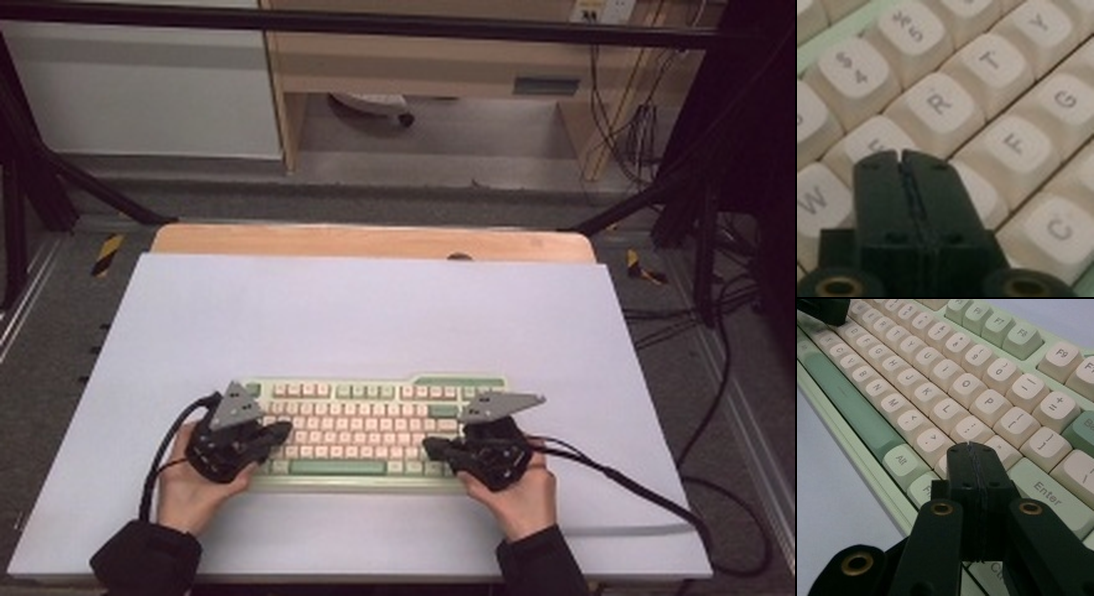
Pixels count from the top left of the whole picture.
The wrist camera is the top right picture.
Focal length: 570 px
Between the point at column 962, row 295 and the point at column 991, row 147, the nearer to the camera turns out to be the point at column 962, row 295.
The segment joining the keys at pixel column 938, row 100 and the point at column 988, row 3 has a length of 3.3 cm.
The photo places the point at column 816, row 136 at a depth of 12.0 cm.
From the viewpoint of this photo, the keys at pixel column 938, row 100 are 13.2 cm away.
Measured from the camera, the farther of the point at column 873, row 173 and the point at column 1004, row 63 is the point at column 1004, row 63.
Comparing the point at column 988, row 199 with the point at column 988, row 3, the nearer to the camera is the point at column 988, row 199.
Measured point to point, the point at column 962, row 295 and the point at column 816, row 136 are 5.8 cm apart.
